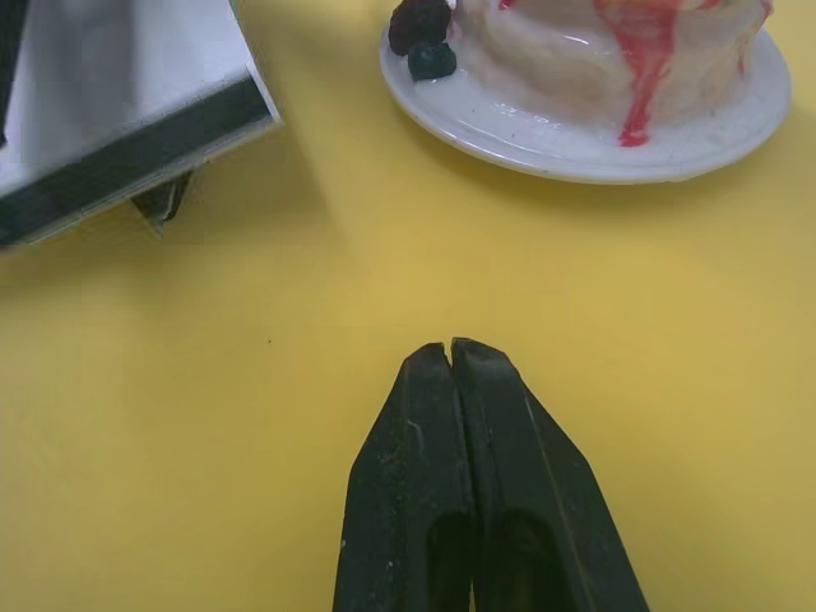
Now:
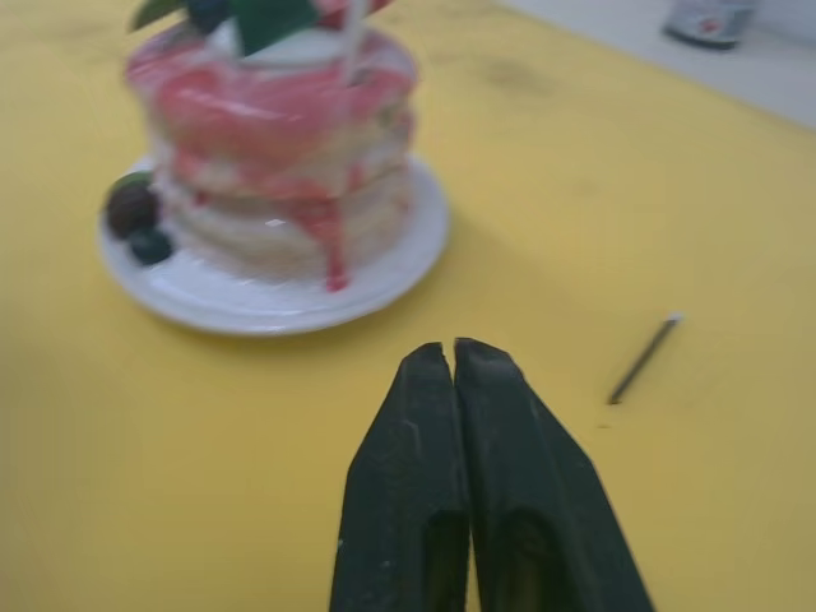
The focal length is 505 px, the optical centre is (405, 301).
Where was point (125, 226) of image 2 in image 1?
[411, 37]
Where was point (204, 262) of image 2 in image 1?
[487, 84]
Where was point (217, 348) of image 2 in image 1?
[470, 185]
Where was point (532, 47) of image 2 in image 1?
out of view
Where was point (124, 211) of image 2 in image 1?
[413, 19]
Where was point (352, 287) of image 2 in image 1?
[649, 147]
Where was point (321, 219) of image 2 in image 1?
[649, 44]
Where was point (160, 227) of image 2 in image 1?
[447, 42]
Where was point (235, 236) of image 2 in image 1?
[536, 51]
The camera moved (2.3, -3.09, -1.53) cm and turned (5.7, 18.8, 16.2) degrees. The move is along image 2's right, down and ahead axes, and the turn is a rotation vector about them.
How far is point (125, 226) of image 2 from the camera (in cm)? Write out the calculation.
Same point in image 1: (411, 37)
Lens distortion: small
Corrected for the turn = (411, 37) rotated by (-5.7, -18.8, -16.2) degrees = (174, 114)
Parallax in y = 114 − 226 = -112 px
Pixels from centre = 114 − 301 = -187 px
Depth = (focal length × move down − pixels from centre × move ahead) / parallax = (505 × (-3.09) − (-187) × (-1.53)) / (-112) = (-1560.45 − 286.11) / (-112) = -1846.56 / (-112) = 16.5 cm
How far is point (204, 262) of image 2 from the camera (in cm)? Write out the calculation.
Same point in image 1: (487, 84)
Lens distortion: small
Corrected for the turn = (487, 84) rotated by (-5.7, -18.8, -16.2) degrees = (266, 147)
Parallax in y = 147 − 262 = -115 px
Pixels from centre = 147 − 301 = -154 px
Depth = (focal length × move down − pixels from centre × move ahead) / parallax = (505 × (-3.09) − (-154) × (-1.53)) / (-115) = (-1560.45 − 235.62) / (-115) = -1796.07 / (-115) = 15.6 cm
